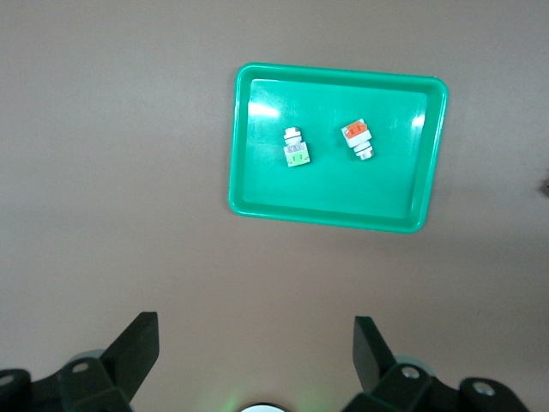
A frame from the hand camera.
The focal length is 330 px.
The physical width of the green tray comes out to three hundred thirty-seven millimetres.
